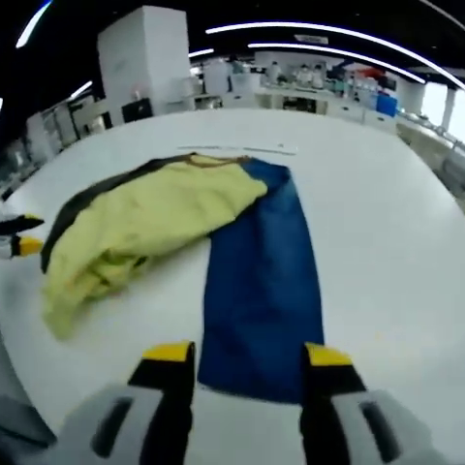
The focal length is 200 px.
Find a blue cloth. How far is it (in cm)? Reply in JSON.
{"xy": [262, 304], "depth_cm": 16.3}
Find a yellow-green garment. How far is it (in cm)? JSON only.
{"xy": [139, 222], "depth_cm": 23.4}
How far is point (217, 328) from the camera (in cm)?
15.2
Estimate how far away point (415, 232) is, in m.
0.221
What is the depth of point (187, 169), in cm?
34.3
